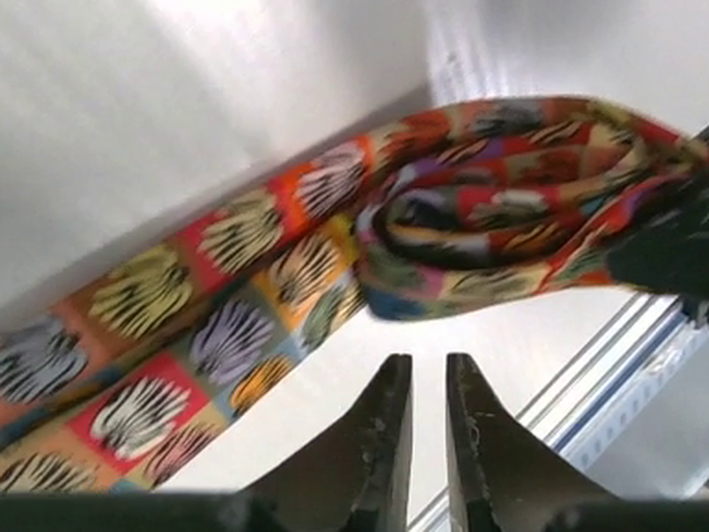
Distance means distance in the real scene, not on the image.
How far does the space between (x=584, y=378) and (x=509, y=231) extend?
211 millimetres

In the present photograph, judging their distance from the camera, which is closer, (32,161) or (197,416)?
(32,161)

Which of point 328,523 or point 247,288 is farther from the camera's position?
point 247,288

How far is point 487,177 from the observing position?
0.513 ft

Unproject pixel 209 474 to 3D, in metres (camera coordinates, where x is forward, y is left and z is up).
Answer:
(0.195, 0.038, -0.055)

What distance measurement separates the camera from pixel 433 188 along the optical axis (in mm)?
157

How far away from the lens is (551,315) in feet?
0.92

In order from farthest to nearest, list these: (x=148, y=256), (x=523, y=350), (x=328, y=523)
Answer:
(x=523, y=350) > (x=148, y=256) > (x=328, y=523)

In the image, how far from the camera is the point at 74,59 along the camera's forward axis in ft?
0.38

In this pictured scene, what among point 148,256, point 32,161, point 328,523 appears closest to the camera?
point 328,523

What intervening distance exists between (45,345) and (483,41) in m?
0.12

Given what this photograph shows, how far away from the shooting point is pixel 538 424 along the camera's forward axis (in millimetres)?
331

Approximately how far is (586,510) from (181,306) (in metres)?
0.12

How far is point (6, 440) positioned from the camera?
135 millimetres

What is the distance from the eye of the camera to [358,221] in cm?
15.9

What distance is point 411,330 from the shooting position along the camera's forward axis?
0.22m

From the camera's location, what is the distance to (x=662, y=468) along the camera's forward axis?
1.899 ft

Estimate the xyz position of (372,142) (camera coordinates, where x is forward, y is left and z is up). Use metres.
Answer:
(0.157, -0.004, 0.027)

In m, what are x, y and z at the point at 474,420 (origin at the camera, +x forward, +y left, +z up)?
(0.103, -0.017, -0.022)

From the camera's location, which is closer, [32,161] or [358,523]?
[358,523]

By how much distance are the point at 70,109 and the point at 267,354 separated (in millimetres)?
66

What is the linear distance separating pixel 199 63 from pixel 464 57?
6.8 centimetres
